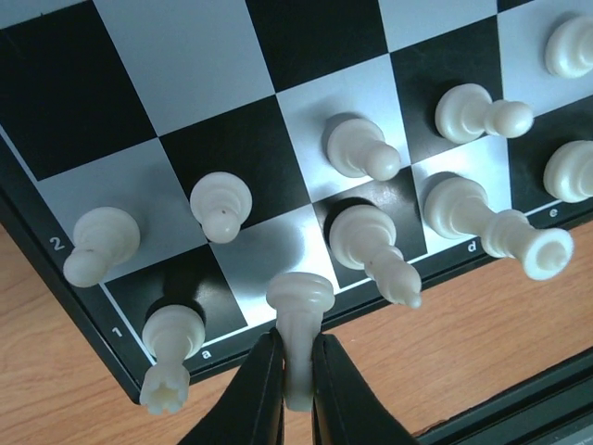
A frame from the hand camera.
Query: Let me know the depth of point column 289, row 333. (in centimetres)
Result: 8.9 cm
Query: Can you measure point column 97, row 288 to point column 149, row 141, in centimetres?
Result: 4.5 cm
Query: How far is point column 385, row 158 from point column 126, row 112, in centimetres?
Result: 6.2 cm
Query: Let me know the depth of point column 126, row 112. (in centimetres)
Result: 8.7 cm
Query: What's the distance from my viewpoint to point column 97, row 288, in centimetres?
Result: 10.2 cm
